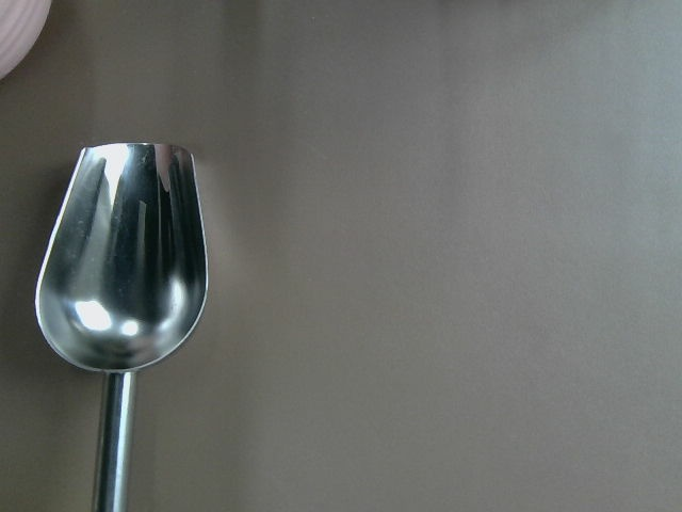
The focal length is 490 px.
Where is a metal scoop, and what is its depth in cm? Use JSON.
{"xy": [123, 257], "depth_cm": 30.6}
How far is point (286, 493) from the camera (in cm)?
32.1
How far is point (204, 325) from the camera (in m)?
0.325
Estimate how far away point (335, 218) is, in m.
0.332
